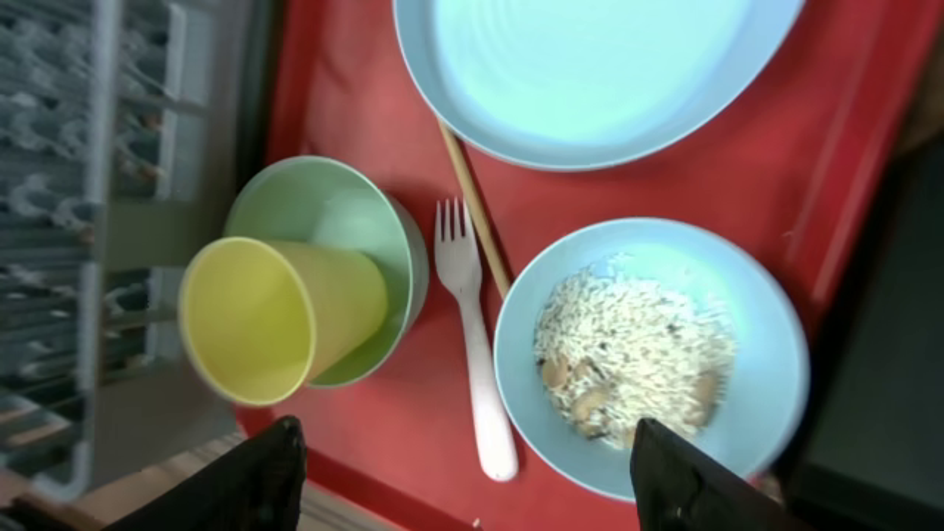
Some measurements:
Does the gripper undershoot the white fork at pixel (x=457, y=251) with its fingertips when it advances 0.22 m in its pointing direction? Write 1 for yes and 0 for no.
0
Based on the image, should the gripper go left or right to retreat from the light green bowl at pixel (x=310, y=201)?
right
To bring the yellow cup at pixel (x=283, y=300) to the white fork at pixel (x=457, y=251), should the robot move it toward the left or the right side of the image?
right
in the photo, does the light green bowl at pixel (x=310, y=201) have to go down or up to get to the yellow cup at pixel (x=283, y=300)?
down
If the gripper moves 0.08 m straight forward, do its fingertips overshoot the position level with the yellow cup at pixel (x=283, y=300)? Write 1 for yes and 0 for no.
0
